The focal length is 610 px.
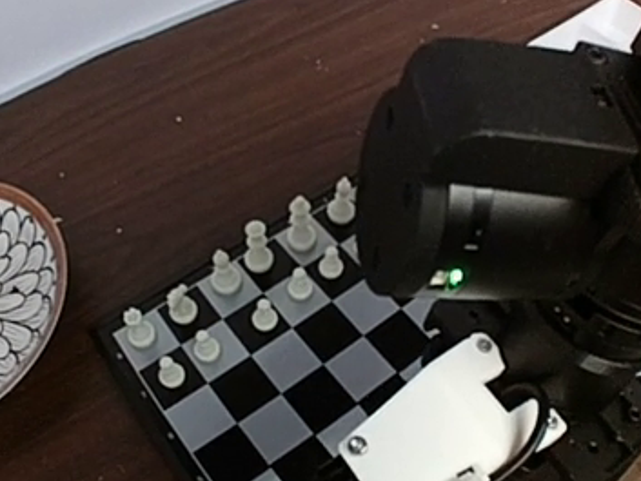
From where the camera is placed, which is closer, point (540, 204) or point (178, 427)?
point (540, 204)

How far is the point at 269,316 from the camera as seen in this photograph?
0.378 meters

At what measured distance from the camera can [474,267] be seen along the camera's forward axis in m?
0.150

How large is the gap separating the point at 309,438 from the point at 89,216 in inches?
9.54

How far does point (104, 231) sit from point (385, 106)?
1.095ft

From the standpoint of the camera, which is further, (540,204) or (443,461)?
(443,461)

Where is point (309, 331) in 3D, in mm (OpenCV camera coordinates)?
(-7, 57, 379)

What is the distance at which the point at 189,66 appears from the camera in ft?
1.824

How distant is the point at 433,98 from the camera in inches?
5.44

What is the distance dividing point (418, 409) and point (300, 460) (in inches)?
5.75

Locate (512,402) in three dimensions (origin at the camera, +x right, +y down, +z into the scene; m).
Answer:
(0.071, 0.059, 0.212)

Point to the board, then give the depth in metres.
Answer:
(244, 436), 0.339 metres

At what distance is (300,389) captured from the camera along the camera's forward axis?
356mm

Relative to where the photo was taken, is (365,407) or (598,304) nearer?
(598,304)

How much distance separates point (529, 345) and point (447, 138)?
11.2cm

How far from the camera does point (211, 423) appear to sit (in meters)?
0.343

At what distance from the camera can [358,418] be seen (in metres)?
0.347

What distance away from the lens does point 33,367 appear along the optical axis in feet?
1.229
